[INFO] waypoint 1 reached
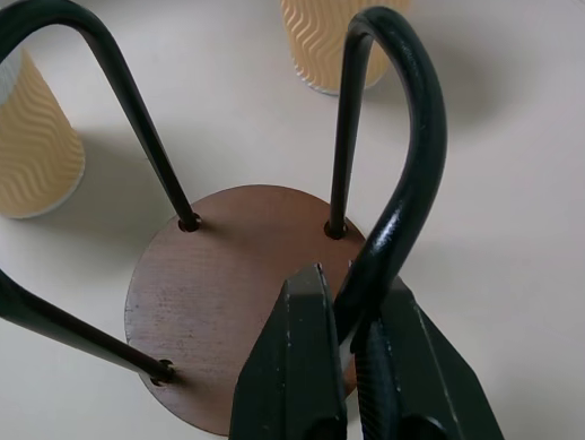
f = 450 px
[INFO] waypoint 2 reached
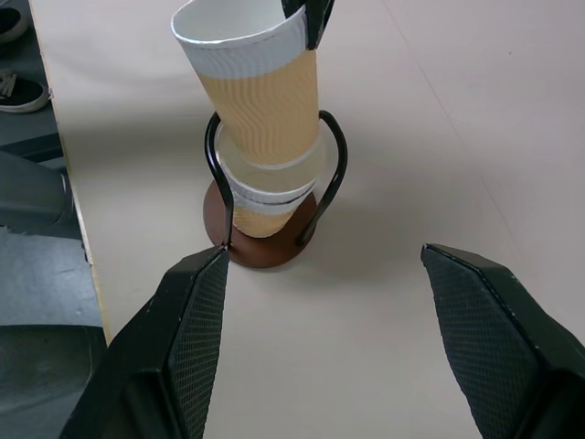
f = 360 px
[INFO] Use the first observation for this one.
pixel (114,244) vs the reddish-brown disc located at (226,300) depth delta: 0.035 m.
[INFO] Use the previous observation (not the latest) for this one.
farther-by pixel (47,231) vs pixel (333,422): 0.152 m.
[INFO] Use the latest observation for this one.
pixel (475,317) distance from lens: 0.076 m.
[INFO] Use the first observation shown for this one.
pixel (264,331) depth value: 0.072 m.
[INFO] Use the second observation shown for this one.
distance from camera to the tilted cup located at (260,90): 0.157 m.
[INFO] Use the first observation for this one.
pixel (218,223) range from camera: 0.182 m.
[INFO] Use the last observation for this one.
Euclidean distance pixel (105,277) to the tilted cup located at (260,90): 0.231 m.
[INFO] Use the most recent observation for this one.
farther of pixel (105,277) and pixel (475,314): Pixel (105,277).
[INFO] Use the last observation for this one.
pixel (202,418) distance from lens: 0.073 m.
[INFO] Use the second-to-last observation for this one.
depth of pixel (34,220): 0.211 m.
